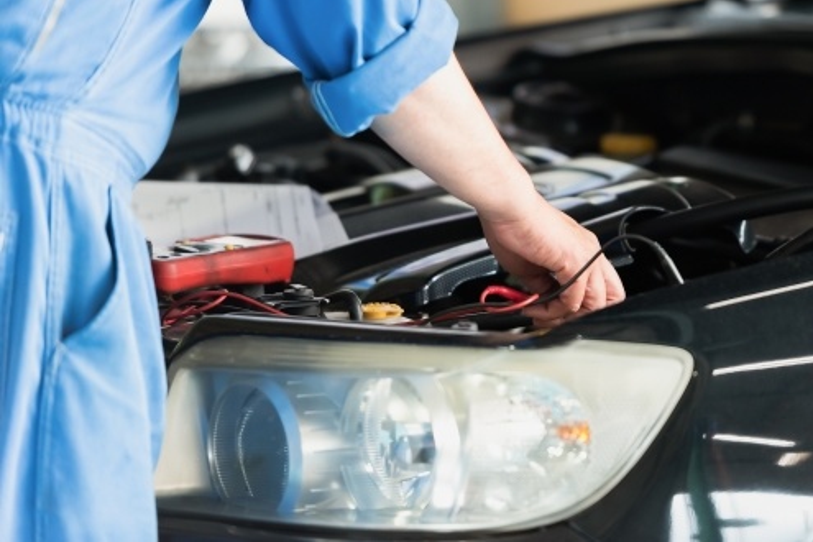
Input: How far into the scene is the white paper @ (237, 214), counting from the camera?
Output: 2.72 meters
Input: Tell me the distance between the camera and the blue fabric sleeve cuff @ (390, 69).
Output: 2.04 meters
Input: Please report the distance between the lens and the multimeter @ (222, 261).
Output: 2.37 meters
